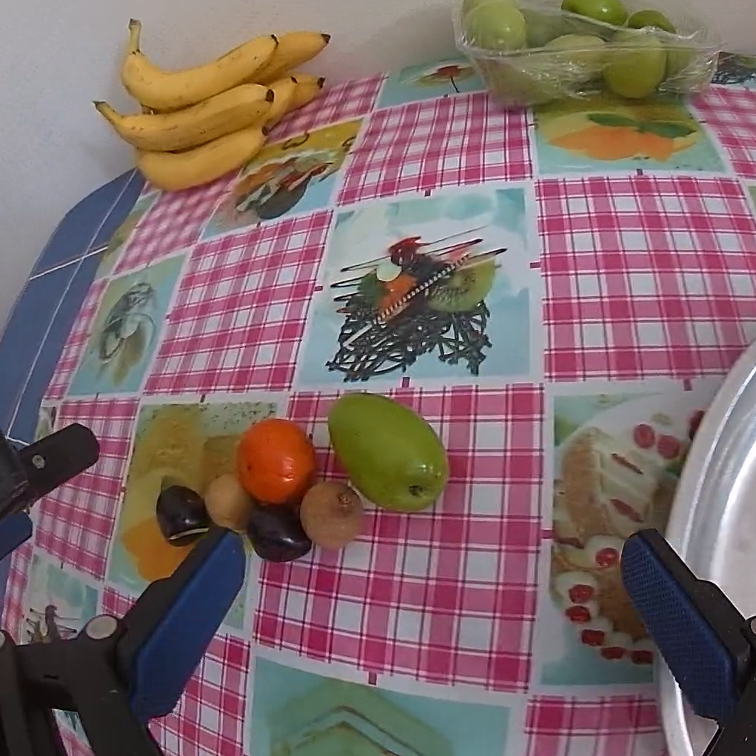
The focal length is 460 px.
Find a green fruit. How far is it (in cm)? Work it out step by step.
Location: (393, 457)
Endpoints: (355, 487), (415, 413)
Span in pixels = sqrt((415 - 355)^2 + (487 - 413)^2) = 95 px
Real span ≈ 3.5 cm
Depth = focal length * real span / span in pixels = 460 * 3.5 / 95 = 16.9 cm
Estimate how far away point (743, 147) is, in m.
0.203
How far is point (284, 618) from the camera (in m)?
0.176
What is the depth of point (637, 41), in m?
0.202
